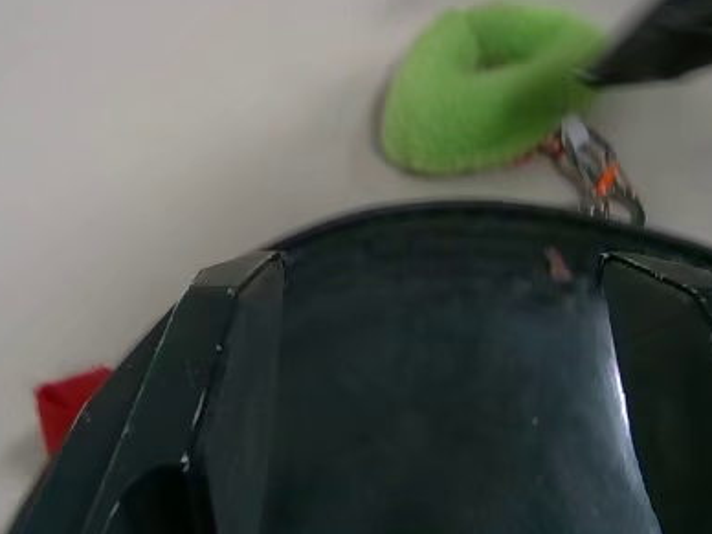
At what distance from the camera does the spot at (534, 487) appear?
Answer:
approximately 142 millimetres
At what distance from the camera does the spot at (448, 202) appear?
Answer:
approximately 187 millimetres
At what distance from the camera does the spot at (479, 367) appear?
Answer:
approximately 155 millimetres
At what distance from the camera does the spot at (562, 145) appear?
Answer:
approximately 204 millimetres
